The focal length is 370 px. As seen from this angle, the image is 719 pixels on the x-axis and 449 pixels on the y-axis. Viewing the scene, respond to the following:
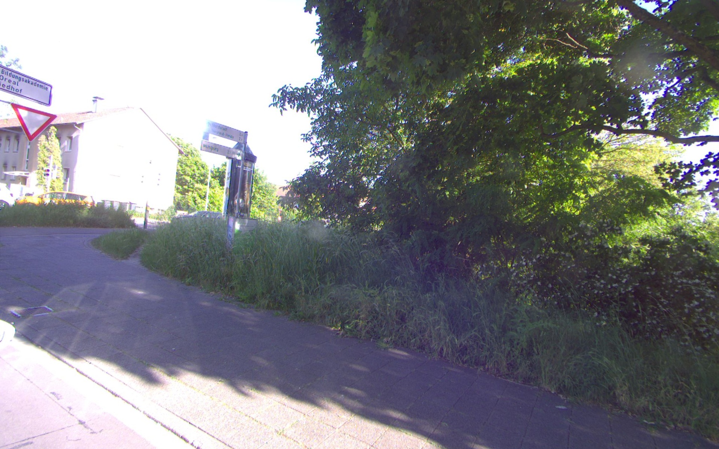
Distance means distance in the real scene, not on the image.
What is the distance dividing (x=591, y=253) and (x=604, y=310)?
96 centimetres

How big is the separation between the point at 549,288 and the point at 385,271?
9.77 feet

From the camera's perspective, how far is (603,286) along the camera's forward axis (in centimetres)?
606

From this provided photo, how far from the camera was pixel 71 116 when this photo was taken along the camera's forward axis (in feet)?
125

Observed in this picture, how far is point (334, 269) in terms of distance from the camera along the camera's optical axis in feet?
23.9

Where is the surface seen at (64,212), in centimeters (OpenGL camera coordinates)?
(-1043, 76, -1301)

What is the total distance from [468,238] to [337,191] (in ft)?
17.4

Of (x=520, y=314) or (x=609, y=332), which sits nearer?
(x=609, y=332)

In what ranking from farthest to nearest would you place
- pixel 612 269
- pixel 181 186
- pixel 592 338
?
1. pixel 181 186
2. pixel 612 269
3. pixel 592 338

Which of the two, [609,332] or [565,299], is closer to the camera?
[609,332]

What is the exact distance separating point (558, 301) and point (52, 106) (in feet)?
45.3

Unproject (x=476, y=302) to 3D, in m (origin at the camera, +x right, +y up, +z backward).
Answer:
(1.79, -1.02, -5.73)

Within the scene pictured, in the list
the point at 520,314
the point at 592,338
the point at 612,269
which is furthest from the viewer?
the point at 612,269

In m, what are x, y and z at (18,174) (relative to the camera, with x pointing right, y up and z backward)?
(-32.23, 5.46, -34.77)

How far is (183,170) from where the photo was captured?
198 ft

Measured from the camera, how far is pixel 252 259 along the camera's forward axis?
6.30 metres

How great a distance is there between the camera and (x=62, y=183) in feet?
93.9

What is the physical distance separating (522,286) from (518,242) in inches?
39.5

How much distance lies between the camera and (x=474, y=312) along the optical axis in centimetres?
551

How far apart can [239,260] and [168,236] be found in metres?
3.02

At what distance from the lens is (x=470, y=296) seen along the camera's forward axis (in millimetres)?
5953

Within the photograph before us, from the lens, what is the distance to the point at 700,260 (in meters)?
6.26

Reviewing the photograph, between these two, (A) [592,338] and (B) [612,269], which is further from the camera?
(B) [612,269]
